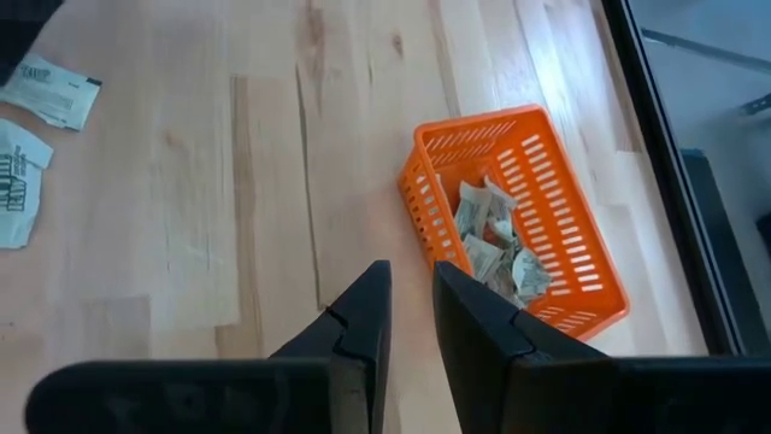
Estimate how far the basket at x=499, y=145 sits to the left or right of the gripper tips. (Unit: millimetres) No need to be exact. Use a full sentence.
The sideways correction needed to align the end effector with the basket is 79 mm right.
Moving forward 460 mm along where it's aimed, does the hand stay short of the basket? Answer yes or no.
No.
